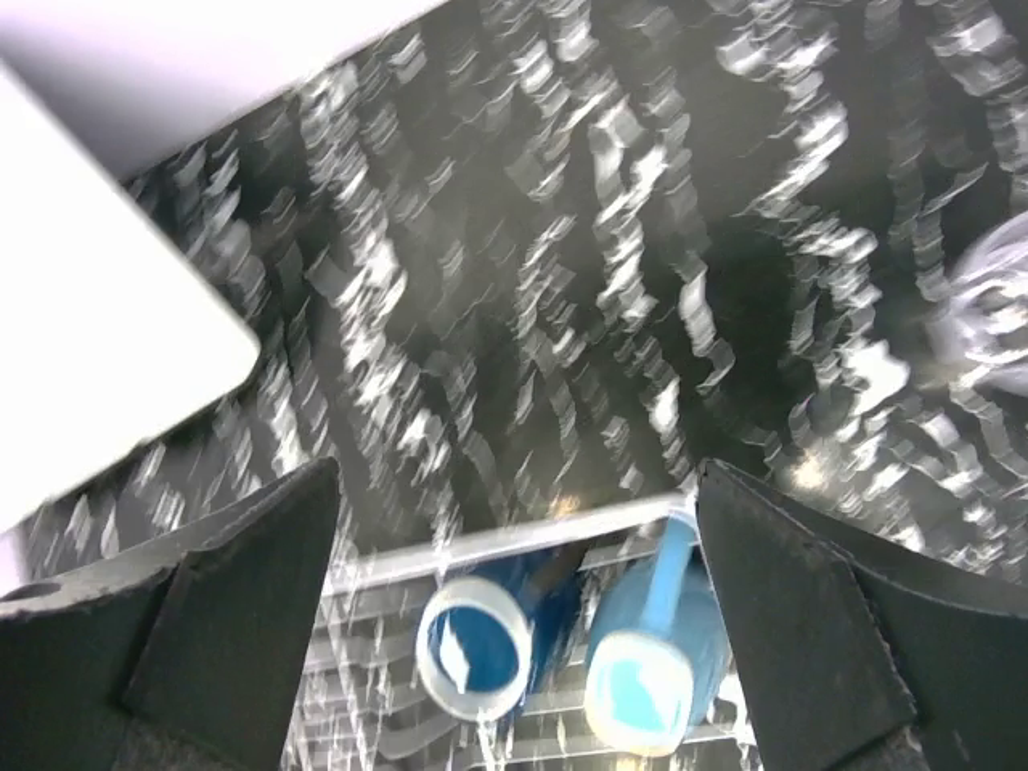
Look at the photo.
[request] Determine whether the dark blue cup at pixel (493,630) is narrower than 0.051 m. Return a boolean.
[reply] false
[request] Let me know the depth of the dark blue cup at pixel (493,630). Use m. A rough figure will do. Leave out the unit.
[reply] 0.35
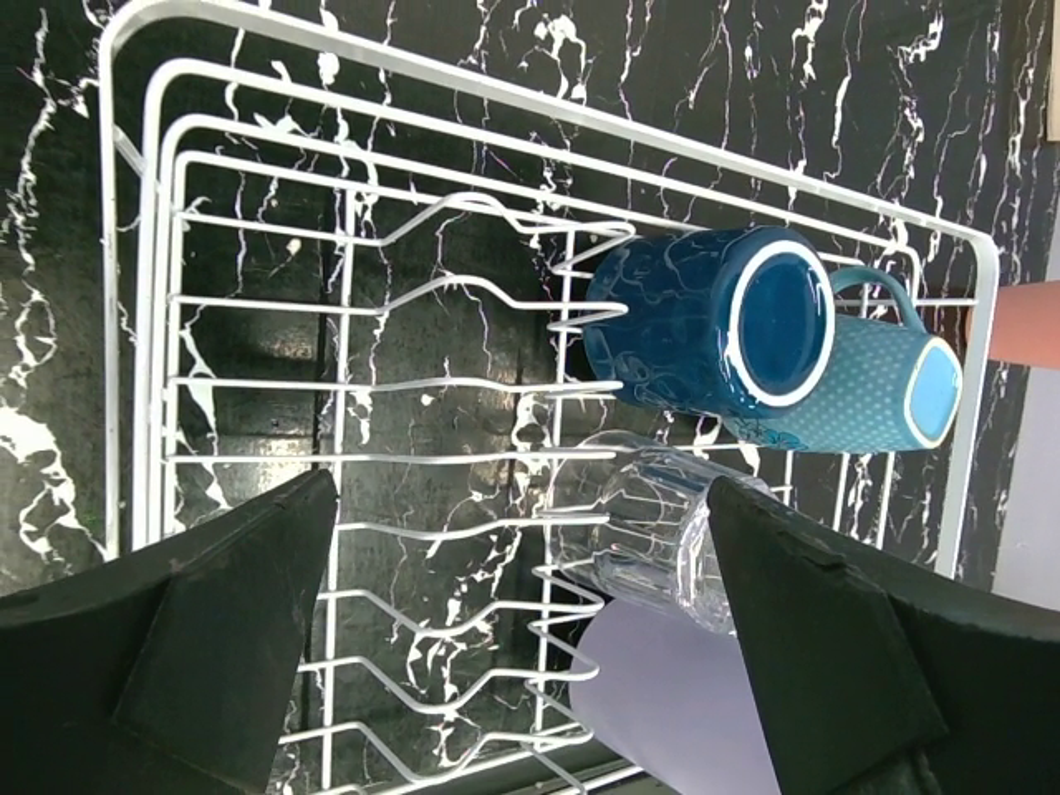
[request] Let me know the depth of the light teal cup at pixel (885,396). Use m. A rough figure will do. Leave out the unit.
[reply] 0.30
